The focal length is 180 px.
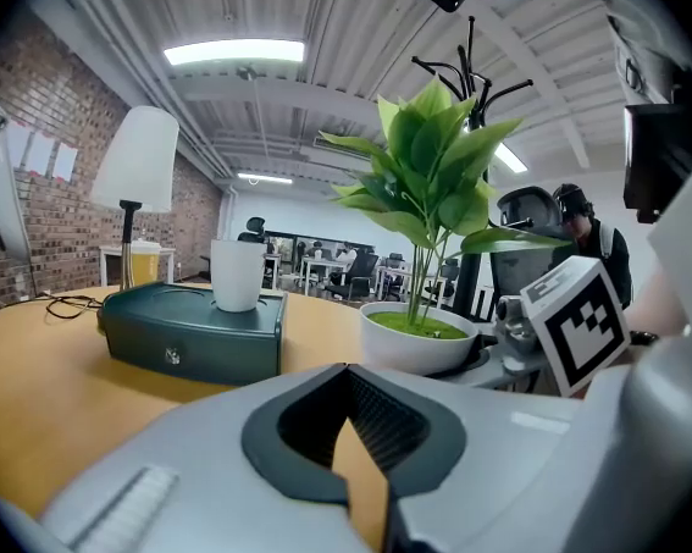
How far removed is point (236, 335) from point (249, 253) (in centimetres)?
9.7

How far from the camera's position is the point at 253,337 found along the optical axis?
0.171 meters

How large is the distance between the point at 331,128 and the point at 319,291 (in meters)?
3.262

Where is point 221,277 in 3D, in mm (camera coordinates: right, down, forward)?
(-149, 2, 197)

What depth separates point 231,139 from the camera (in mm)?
2438

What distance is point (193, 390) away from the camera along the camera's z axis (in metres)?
0.148

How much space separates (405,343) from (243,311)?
0.203 meters

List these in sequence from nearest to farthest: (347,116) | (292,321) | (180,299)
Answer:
(180,299) → (292,321) → (347,116)

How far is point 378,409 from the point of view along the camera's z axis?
79 millimetres

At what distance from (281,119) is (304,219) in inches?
98.76

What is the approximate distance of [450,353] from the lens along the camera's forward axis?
130 millimetres

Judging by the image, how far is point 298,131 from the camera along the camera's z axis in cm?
257.0

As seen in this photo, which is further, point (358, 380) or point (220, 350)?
point (220, 350)

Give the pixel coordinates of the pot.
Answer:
(418, 338)

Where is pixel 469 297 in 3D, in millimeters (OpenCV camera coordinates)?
(311, 54, 420)

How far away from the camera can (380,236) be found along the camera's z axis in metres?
4.738

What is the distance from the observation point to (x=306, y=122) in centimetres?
234.9

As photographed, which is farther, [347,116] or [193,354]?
[347,116]
